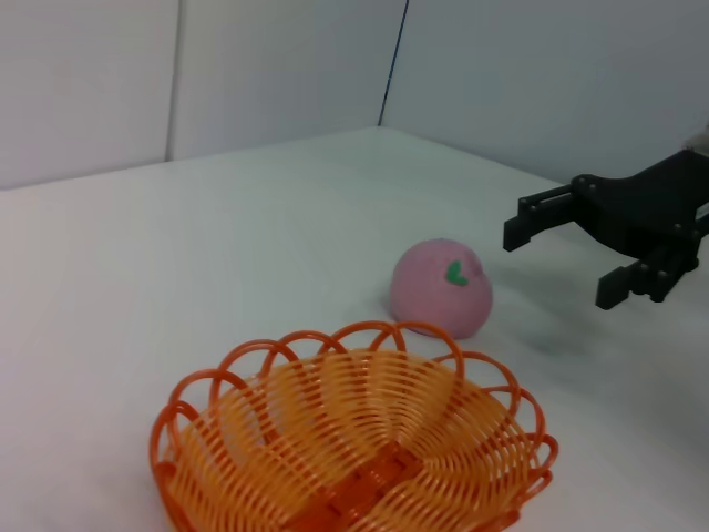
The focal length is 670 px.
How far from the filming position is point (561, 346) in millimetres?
426

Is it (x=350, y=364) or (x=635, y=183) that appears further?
(x=635, y=183)

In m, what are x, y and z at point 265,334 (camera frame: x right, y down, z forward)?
(-0.045, 0.036, 0.370)

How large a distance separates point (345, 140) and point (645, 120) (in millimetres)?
329

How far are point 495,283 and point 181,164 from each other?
11.26 inches

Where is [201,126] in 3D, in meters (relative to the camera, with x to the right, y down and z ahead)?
(-0.128, -0.125, 0.595)

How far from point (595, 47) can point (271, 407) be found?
62.7cm

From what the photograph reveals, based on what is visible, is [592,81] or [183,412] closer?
[183,412]

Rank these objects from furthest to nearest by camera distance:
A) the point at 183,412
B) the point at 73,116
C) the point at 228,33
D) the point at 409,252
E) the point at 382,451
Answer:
the point at 228,33, the point at 73,116, the point at 409,252, the point at 382,451, the point at 183,412

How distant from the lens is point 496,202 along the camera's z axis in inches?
26.82

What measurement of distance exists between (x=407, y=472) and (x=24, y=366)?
17.6cm

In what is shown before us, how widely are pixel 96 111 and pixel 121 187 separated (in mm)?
58

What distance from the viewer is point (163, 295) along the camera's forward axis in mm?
384

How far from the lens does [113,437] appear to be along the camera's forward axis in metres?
0.28

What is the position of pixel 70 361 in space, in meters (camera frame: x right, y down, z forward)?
(-0.128, 0.043, 0.315)

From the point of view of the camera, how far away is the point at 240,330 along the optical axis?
1.205ft

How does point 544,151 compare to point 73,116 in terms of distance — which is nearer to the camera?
point 73,116

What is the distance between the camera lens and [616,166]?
770 mm

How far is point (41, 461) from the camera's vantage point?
25.8cm

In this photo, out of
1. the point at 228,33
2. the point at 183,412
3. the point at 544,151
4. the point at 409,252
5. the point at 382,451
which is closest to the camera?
the point at 183,412

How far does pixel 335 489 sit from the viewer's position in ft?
0.88

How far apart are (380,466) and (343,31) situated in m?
0.54

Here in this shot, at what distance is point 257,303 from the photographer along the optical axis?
1.308ft
